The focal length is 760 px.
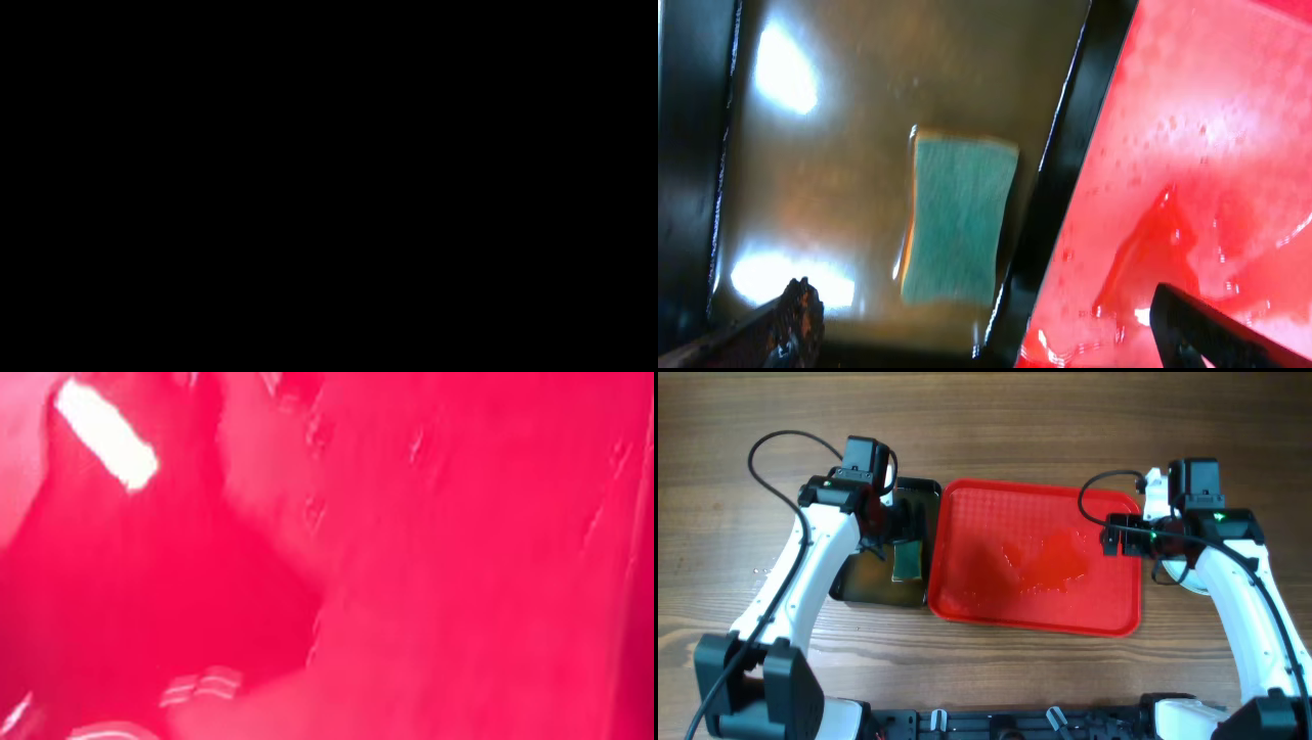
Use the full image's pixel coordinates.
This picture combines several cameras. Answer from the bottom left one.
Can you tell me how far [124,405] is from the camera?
233 millimetres

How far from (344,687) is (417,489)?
0.208 feet

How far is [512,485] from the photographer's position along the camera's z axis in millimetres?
207

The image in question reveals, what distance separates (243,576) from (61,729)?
3.31 inches

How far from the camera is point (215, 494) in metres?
0.23

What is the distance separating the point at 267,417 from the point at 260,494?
2.3 centimetres

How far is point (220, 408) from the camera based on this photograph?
0.740 ft

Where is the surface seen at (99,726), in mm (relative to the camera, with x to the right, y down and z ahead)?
(-73, 55, 253)

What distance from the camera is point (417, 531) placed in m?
0.22

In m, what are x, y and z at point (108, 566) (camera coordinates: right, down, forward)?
(-0.068, 0.003, 0.243)

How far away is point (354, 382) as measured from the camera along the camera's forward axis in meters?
0.21

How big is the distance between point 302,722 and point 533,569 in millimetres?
84

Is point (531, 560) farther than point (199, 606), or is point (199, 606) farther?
point (199, 606)

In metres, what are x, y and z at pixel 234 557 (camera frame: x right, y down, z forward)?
(-0.027, 0.000, 0.232)

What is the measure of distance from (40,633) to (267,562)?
82 millimetres

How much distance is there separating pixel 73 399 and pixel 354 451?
0.297 ft

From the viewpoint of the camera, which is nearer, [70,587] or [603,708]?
[603,708]

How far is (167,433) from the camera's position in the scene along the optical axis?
0.23 meters

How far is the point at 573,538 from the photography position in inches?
8.08

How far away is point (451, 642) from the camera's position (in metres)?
0.22
